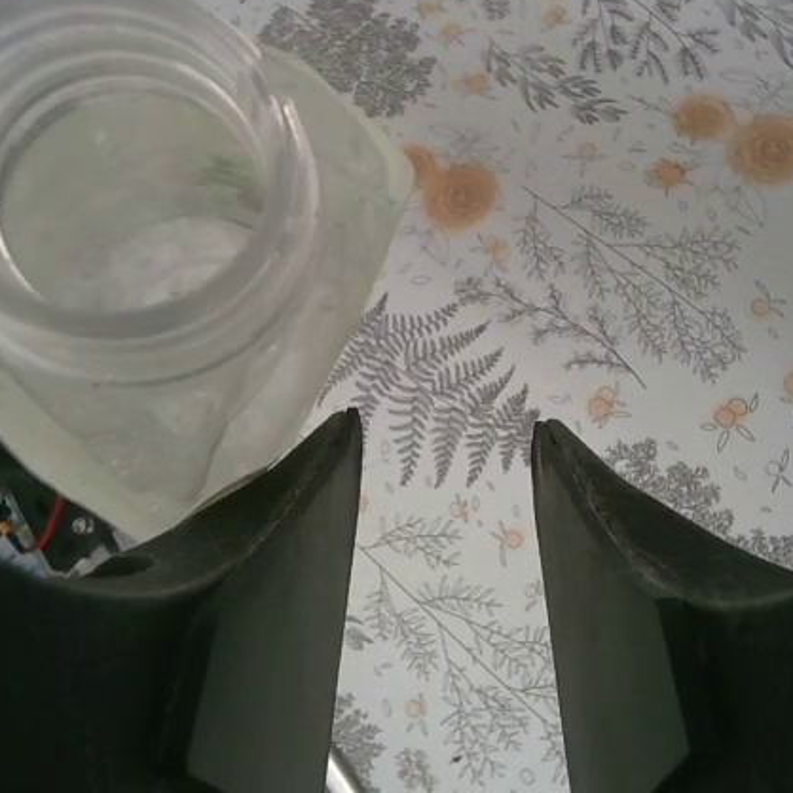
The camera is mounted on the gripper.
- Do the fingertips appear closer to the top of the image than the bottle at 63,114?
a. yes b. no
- b. no
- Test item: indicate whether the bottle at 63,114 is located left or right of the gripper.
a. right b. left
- b. left
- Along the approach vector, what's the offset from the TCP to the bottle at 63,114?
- 0.008m.
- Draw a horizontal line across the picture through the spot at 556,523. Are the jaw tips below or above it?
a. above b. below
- a. above
